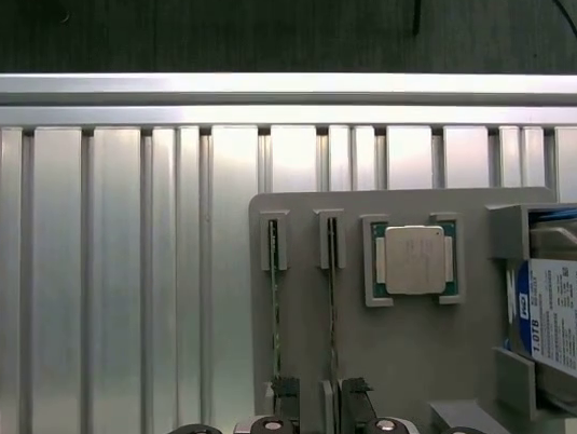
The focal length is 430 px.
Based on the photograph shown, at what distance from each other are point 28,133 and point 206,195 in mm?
129

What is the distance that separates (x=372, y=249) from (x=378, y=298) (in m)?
0.031

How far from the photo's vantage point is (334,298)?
27.3cm

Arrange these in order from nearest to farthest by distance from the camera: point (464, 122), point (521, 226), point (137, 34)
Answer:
point (521, 226) < point (464, 122) < point (137, 34)

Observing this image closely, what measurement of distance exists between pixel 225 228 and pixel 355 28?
1062 millimetres

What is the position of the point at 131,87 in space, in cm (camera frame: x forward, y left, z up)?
(29.3, 10.7, 8.7)

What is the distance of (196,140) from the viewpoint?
11.55 inches

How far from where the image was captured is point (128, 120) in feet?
0.958

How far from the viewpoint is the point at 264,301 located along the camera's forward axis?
0.912 ft

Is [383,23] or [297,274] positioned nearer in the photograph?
[297,274]

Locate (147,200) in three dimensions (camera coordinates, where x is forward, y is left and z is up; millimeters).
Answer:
(292, 96, 11)

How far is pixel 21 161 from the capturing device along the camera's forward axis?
0.290 metres

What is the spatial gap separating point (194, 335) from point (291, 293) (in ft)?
0.234

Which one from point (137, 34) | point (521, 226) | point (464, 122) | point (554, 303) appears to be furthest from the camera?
point (137, 34)

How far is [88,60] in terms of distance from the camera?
114.2 centimetres

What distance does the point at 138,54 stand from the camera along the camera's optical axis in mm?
1148

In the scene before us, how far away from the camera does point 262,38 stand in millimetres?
1166

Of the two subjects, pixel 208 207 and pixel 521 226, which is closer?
pixel 521 226

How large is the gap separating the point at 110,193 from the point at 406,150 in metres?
0.203

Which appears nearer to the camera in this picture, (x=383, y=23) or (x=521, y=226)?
(x=521, y=226)

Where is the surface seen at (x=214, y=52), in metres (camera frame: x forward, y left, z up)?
(1.156, 0.199, 0.441)

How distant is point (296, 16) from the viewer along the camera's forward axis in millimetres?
1177

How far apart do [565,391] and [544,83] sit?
20.6 centimetres
